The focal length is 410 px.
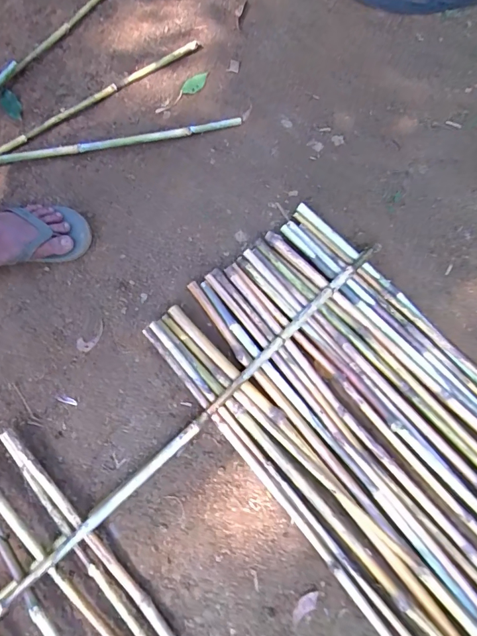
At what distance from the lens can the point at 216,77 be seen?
82.9 cm

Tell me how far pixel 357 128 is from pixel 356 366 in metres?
0.47

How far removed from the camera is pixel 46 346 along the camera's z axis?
68.9 centimetres

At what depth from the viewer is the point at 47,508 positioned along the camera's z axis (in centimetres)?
61.5

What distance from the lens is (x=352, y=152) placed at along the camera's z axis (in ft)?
2.62

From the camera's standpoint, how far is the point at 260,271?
716 mm

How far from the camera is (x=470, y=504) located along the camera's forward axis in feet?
2.27

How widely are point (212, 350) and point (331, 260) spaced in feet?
0.86

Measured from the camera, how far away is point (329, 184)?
0.78 meters

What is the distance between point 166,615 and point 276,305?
501 mm

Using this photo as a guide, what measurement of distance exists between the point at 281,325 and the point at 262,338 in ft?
0.13

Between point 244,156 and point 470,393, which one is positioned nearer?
point 470,393

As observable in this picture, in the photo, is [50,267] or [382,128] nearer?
[50,267]

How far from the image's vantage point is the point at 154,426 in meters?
0.69

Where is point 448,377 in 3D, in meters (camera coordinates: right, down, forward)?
(0.344, 0.097, 0.724)

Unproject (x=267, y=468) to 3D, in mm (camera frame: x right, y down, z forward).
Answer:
(44, 239, 677)

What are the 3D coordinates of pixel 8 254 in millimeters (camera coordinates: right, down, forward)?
(-401, -112, 672)

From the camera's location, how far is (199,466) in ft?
2.24

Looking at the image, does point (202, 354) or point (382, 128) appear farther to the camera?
point (382, 128)

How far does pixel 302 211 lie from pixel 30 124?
22.69 inches

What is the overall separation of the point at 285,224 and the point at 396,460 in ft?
1.43
